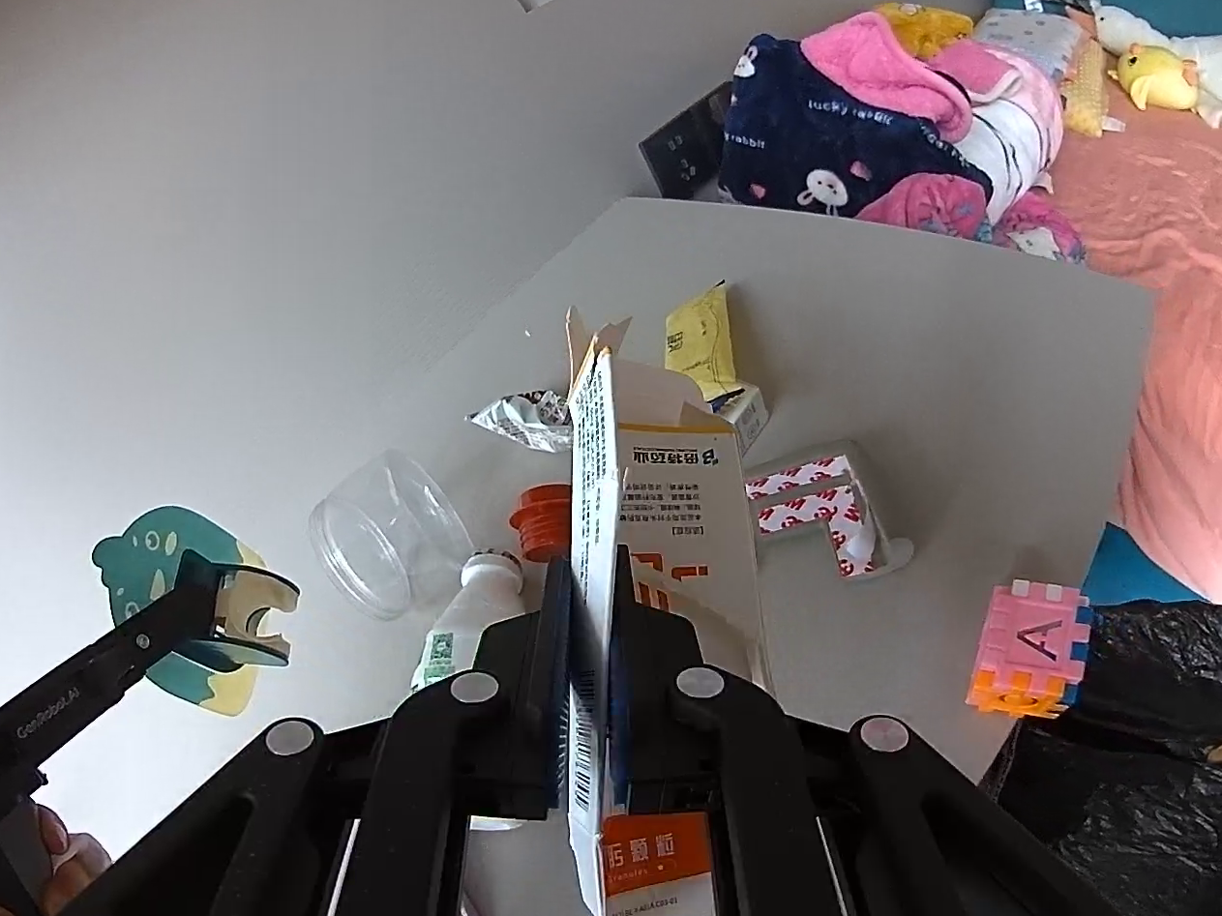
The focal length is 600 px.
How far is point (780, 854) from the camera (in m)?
0.05
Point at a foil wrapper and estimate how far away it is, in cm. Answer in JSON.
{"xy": [521, 420], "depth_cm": 36.1}
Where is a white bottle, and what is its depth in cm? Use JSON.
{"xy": [472, 613], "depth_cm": 26.3}
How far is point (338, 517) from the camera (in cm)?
29.1
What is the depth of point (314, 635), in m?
0.36
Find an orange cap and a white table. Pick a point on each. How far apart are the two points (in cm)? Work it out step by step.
Orange cap: pixel (540, 517), depth: about 29.1 cm
White table: pixel (927, 333), depth: about 29.6 cm
Gap in the image plane: about 23.7 cm
Depth gap = 29.6 - 29.1 = 0.5 cm
Straight-line distance = sqrt(gap in the image plane^2 + depth gap^2) = sqrt(23.7^2 + 0.5^2) = 23.7 cm
